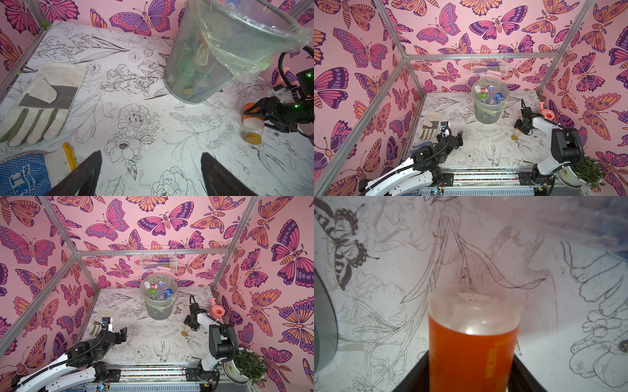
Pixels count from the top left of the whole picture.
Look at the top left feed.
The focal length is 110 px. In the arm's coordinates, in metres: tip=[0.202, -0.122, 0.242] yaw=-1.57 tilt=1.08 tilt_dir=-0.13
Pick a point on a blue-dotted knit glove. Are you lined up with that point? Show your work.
Blue-dotted knit glove: at (29, 173)
Going straight down, the gripper lands at: (130, 169)
Gap right in the image ≈ -0.211 m
Gap up in the image ≈ -0.008 m
Image right, in the arm's axes = (cos(yaw), sin(yaw)) = (cos(-1.57), sin(-1.57)) = (0.001, -1.000)
Image up, in the arm's axes = (-sin(yaw), cos(yaw)) = (1.000, 0.001)
Move = gap right * image right + gap up * image up = -0.211 * (0.001, -1.000) + (-0.008) * (1.000, 0.001) = (-0.008, 0.211) m
New position = tip + move = (0.202, -0.122) + (-0.008, 0.211) = (0.194, 0.089) m
Distance to move = sqrt((-0.008)^2 + 0.211^2) = 0.211 m
Lined up (within 0.02 m)? 0.211 >= 0.02, so no
